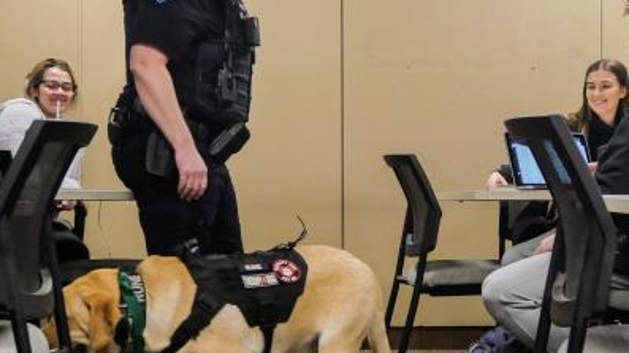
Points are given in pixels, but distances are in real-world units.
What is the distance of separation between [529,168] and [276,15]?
1571mm

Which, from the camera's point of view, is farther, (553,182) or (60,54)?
(60,54)

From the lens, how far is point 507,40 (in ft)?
15.4

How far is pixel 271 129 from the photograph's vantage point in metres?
4.61

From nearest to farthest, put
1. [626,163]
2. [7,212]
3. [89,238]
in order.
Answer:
[7,212] → [626,163] → [89,238]

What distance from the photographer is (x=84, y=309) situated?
2.14 m

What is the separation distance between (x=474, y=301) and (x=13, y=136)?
2225 mm

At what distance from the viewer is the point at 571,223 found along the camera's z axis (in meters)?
1.66

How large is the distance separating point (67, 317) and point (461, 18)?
306 centimetres

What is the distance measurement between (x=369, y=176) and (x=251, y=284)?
7.76 ft

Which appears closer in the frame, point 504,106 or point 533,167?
point 533,167

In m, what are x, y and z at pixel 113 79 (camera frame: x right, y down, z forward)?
(-0.92, -0.44, 4.56)

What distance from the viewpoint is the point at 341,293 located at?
97.5 inches

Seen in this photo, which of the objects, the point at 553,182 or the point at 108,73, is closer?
the point at 553,182

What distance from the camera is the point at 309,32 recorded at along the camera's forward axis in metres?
4.63

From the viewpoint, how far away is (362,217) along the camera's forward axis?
15.2 feet

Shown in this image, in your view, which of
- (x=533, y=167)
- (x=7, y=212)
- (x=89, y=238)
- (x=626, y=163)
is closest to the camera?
(x=7, y=212)

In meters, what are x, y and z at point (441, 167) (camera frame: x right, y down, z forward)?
(0.59, -0.04, 4.66)

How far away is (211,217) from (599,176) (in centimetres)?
101

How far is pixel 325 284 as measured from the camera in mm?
2479

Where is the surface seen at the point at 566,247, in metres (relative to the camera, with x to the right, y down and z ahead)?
(0.42, 0.12, 1.67)

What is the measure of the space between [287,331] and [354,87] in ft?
7.76

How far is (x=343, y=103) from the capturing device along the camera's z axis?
15.2ft
